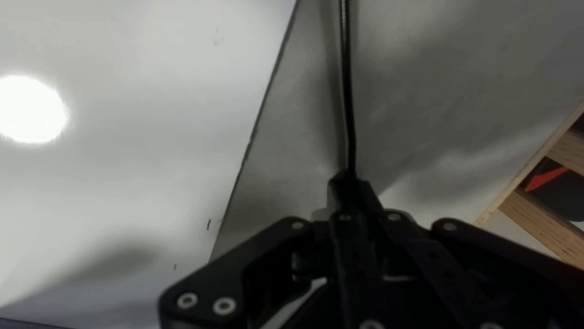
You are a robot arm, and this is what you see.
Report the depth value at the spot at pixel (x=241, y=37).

12.1 centimetres

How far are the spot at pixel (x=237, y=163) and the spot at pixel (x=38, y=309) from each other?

14.4 centimetres

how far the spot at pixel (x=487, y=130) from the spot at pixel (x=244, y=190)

12.2 centimetres

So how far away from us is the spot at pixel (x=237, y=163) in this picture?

14.9 centimetres

